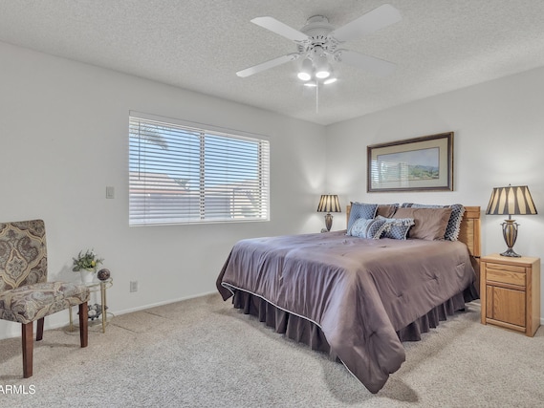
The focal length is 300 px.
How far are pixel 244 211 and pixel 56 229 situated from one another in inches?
84.9

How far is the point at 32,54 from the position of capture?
8.80 feet

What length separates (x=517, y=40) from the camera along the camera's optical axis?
2.47 metres

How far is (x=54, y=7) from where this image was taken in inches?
82.4

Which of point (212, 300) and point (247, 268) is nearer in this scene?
point (247, 268)

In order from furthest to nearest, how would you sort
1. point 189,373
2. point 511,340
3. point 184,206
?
point 184,206
point 511,340
point 189,373

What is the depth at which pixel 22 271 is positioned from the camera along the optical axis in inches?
92.8

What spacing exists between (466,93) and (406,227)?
1741mm

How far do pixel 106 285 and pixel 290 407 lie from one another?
2.14m

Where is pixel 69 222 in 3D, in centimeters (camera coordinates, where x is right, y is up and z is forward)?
(-191, -17, 285)

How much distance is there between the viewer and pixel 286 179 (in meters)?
4.65

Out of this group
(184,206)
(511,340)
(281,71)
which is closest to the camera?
(511,340)

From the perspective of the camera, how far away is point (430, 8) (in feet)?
6.80

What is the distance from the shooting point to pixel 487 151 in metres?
3.33

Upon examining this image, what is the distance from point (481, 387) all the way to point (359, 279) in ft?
3.07

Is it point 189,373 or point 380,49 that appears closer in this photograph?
point 189,373

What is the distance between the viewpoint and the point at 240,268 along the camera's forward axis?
3023mm

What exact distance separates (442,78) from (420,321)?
99.4 inches

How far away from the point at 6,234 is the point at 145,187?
1.28 meters

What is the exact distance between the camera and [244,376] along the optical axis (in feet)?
6.44

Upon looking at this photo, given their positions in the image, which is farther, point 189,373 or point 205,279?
point 205,279

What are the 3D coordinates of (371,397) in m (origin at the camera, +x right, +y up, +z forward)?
(0.58, -1.12, 1.75)

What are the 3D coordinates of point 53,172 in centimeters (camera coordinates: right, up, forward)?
(-201, 29, 277)
